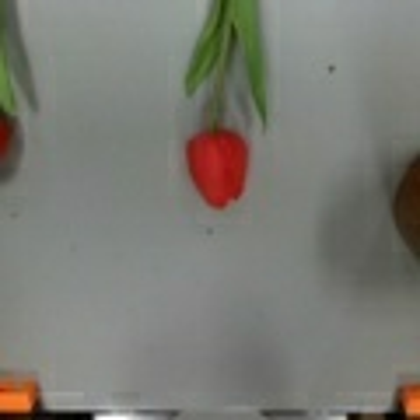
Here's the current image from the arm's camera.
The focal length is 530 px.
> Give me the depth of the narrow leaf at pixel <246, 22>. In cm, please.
27.0 cm from the camera.
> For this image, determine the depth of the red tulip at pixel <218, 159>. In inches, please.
Close to 11.4 in.
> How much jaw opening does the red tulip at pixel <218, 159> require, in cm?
About 3.1 cm across.
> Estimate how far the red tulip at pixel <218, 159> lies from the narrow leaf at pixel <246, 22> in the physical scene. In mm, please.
Estimated: 70 mm.
